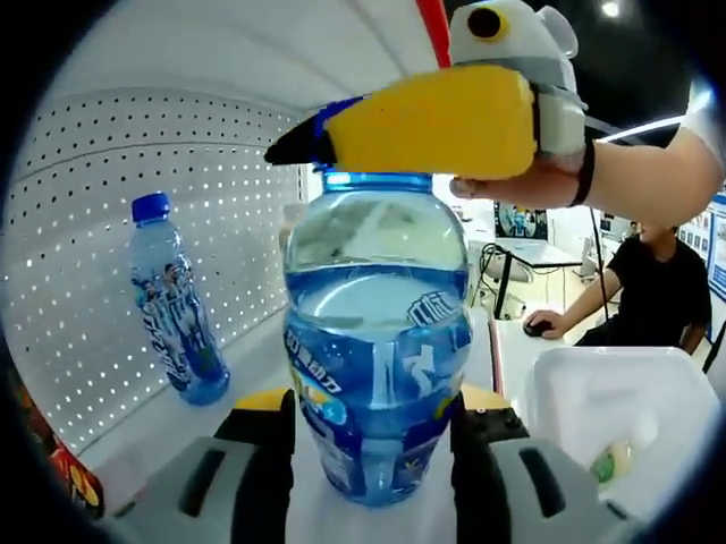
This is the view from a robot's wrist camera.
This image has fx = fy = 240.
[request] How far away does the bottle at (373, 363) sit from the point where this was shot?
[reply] It's 5.8 cm away.
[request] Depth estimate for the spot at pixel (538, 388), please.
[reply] 13.2 cm.
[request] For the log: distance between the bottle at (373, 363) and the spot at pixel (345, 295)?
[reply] It's about 1.9 cm.
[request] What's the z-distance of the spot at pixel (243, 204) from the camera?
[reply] Roughly 31.7 cm from the viewpoint.
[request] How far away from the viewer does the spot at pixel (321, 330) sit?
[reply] 6.1 cm or so.
